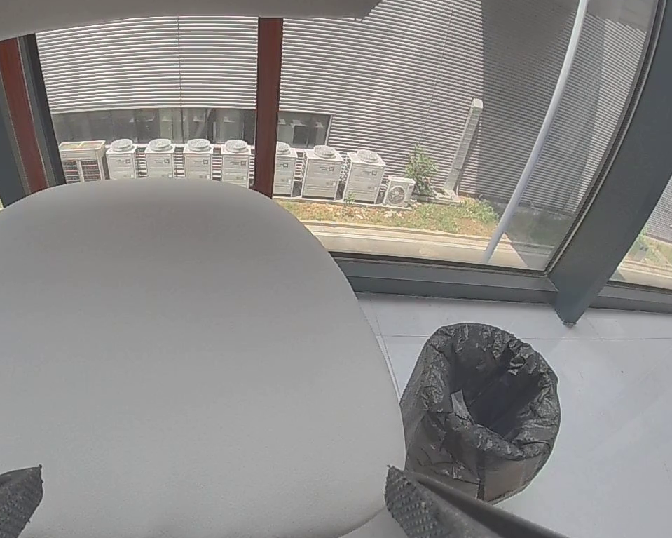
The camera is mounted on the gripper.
Input: Camera distance of point (190, 1), in mm?
Output: 246 mm
Input: is the camera less than 500 mm away from point (524, 290)
(yes/no)
Output: no
Input: Check whether point (442, 130) lies at a greater depth than point (162, 471). (yes/no)
Output: yes
Input: How far into the scene is point (144, 193), counting from the camera, in mm?
Output: 329 mm
Input: What is the depth separation between point (499, 355) and point (443, 128), the farther of the two, in mm?
Output: 232 mm
